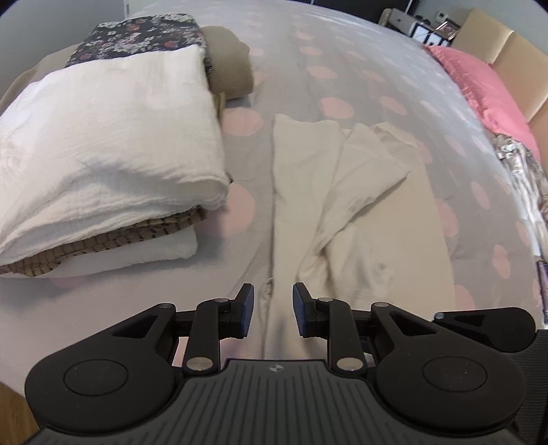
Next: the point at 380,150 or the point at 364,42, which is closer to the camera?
the point at 380,150

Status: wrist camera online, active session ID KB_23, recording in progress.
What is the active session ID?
KB_23

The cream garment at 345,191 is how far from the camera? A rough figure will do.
12 in

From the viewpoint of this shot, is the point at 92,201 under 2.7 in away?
no

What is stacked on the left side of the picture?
It is a pile of pillows or cushions, with a large white one on top.

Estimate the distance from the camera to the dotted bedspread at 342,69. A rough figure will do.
20 in

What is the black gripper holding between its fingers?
Nothing that can be seen

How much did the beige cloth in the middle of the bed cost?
I can't tell the price of the beige cloth from the photo.

